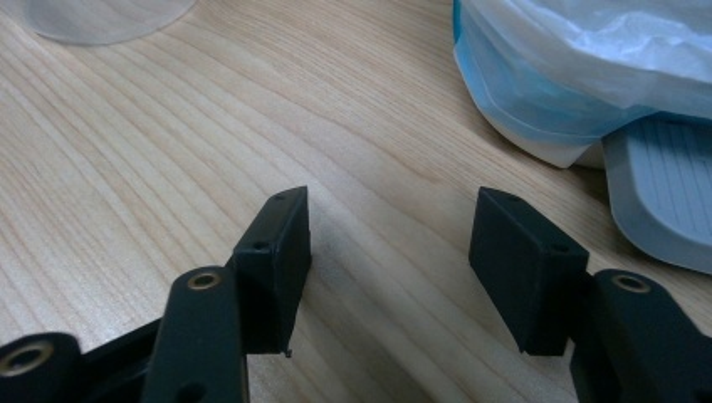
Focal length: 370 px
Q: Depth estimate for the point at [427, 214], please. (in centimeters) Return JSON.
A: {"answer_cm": 11.6}
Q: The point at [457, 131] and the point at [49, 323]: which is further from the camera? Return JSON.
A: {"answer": "point at [457, 131]"}
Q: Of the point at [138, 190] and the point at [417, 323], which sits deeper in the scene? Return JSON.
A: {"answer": "point at [138, 190]"}
